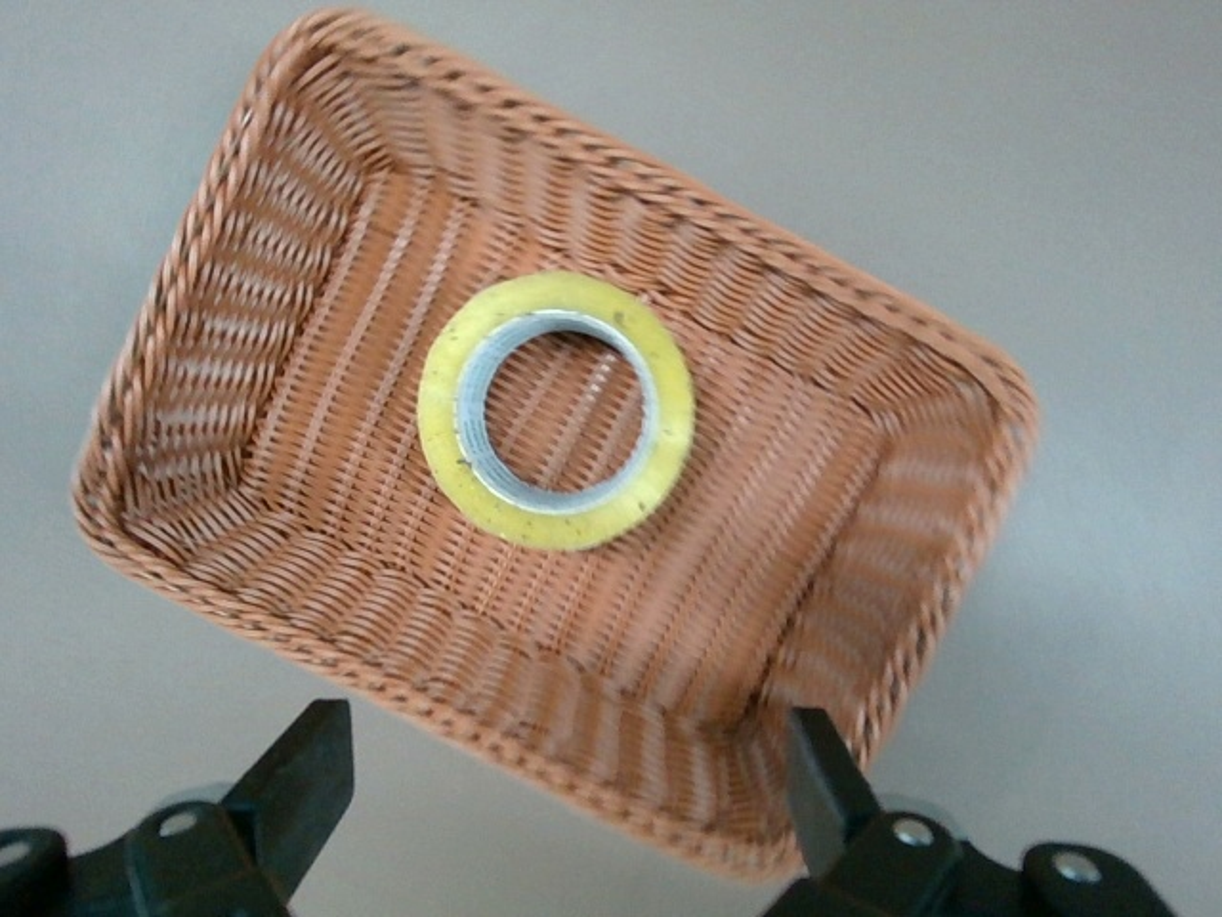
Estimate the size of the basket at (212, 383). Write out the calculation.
Actual size ≈ 34.2 cm
Opposite edges: (168, 252), (934, 643)
Apparent size = √((934 - 168)² + (643 - 252)²) = 860 px
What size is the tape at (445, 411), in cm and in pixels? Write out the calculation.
Actual size ≈ 11.2 cm
Opposite edges: (457, 312), (654, 509)
Apparent size = √((654 - 457)² + (509 - 312)²) = 279 px
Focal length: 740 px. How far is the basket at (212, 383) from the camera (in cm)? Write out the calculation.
Distance from the camera = focal length × actual size / apparent size = 740 × 34.2 / 860 = 29.4 cm
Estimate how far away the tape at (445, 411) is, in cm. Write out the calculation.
Distance from the camera = focal length × actual size / apparent size = 740 × 11.2 / 279 = 29.7 cm
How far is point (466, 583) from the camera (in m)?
0.356
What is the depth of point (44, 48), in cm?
34.5
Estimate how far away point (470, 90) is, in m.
0.288
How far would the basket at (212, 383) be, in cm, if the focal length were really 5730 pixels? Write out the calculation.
Distance from the camera = focal length × actual size / apparent size = 5730 × 34.2 / 860 = 227.9 cm
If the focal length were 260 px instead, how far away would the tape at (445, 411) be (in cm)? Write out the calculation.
Distance from the camera = focal length × actual size / apparent size = 260 × 11.2 / 279 = 10.4 cm
